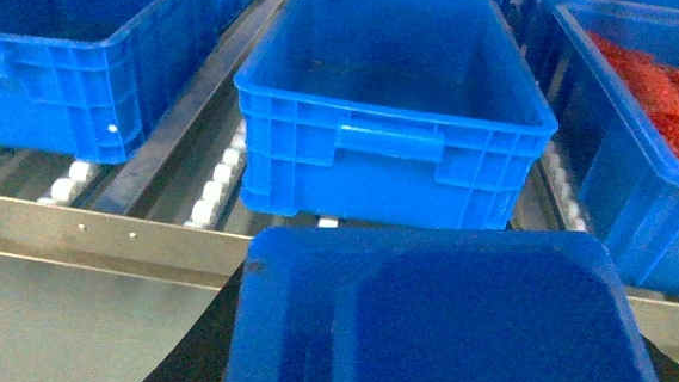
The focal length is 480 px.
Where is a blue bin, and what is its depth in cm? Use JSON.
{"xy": [371, 75], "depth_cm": 87.4}
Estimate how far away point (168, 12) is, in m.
0.677
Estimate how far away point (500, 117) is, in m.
0.625
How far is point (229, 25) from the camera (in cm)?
103.9
